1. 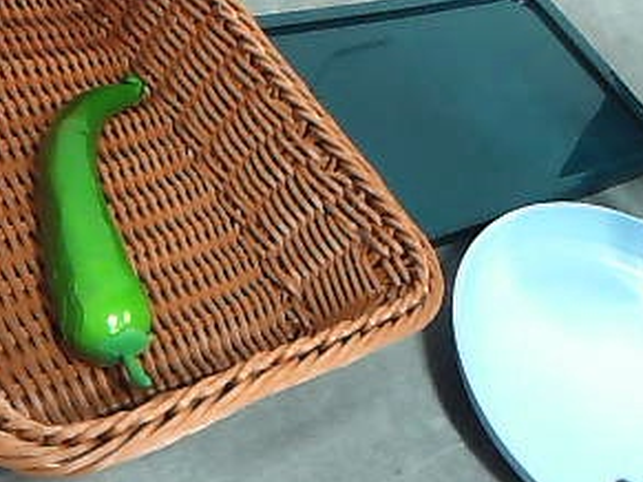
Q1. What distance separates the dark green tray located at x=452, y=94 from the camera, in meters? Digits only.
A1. 0.573

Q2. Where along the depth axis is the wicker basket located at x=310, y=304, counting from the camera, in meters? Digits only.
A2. 0.420

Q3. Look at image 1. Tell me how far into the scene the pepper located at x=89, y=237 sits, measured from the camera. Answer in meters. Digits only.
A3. 0.375

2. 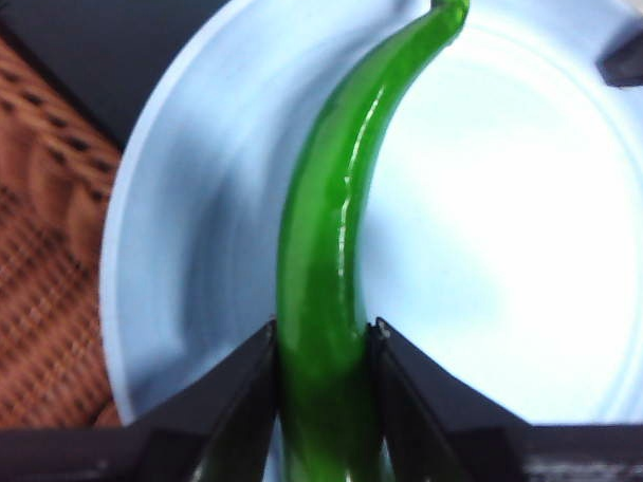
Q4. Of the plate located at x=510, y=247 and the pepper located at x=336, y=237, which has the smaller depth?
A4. pepper

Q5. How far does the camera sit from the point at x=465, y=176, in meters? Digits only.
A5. 0.183

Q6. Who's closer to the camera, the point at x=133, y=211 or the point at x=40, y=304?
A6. point at x=133, y=211

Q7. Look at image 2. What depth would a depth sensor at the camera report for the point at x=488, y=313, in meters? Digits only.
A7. 0.185

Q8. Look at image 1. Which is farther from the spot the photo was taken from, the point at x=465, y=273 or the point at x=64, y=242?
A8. point at x=465, y=273

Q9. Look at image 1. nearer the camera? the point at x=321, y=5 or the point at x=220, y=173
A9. point at x=220, y=173

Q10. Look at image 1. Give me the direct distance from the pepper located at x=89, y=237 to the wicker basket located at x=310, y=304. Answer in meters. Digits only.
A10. 0.096

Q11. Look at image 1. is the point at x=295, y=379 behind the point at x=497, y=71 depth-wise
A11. no

